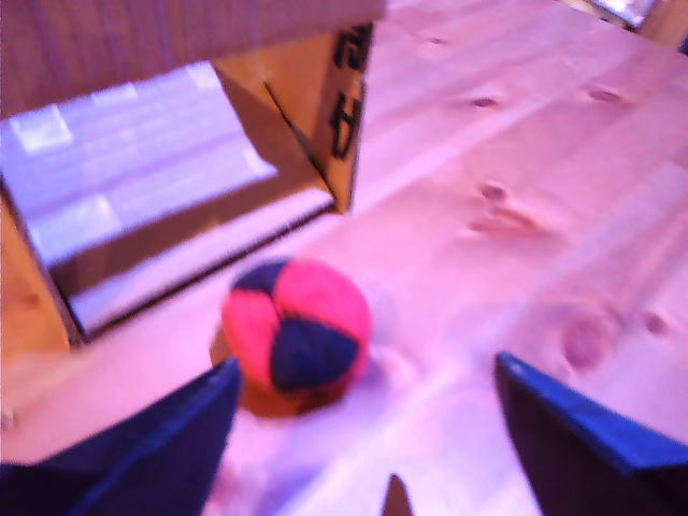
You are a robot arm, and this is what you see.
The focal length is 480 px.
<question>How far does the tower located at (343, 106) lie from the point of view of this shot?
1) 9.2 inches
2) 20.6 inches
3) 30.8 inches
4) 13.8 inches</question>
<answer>1)</answer>
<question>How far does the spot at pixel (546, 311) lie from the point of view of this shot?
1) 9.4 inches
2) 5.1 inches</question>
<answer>1)</answer>
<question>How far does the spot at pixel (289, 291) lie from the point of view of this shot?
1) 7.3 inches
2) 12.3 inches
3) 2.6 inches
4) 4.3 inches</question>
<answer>1)</answer>
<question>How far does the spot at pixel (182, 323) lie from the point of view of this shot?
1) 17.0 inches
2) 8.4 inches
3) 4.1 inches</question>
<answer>2)</answer>
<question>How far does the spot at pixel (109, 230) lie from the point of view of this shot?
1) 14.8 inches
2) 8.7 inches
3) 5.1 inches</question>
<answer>2)</answer>
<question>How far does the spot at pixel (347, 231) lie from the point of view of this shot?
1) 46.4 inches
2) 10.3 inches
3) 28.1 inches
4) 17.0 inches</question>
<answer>2)</answer>
